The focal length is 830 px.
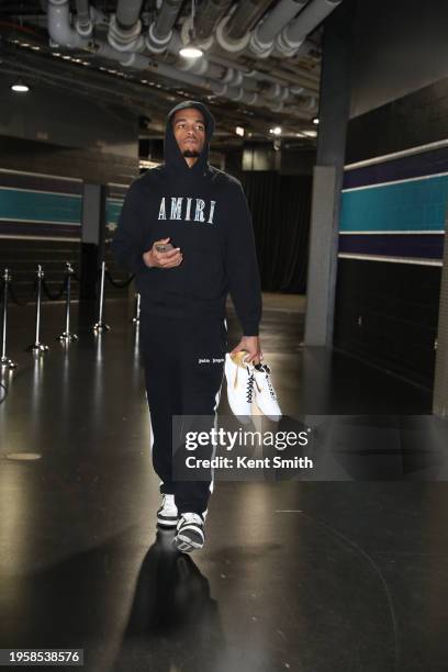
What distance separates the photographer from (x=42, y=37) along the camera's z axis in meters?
10.4

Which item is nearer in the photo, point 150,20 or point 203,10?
point 203,10

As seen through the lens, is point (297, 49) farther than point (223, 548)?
Yes

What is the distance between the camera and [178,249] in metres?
3.07

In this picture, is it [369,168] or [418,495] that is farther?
[369,168]

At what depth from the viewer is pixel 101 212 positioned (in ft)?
55.8

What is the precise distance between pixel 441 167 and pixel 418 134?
74 cm

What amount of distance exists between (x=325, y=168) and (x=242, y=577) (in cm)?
782

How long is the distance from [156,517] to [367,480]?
130 cm

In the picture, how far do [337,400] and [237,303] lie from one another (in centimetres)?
361

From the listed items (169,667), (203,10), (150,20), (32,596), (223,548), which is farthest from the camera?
(150,20)

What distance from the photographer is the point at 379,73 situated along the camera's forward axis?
29.9 feet

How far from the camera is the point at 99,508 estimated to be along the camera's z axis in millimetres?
3768

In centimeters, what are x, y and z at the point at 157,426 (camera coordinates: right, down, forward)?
(-27, 37, 341)

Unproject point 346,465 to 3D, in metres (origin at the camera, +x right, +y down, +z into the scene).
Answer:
(0.69, 0.73, 4.71)

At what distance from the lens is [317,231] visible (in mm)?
10250

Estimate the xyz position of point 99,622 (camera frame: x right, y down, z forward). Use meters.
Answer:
(-0.39, 0.90, 2.62)

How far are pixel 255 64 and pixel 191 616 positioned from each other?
930cm

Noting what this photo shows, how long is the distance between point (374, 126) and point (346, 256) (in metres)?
1.61

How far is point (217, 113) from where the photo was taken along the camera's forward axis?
48.5 feet

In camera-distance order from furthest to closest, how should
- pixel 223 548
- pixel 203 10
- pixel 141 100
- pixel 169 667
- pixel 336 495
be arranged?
pixel 141 100, pixel 203 10, pixel 336 495, pixel 223 548, pixel 169 667

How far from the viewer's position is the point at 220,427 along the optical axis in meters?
5.18

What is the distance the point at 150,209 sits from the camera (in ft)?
10.8
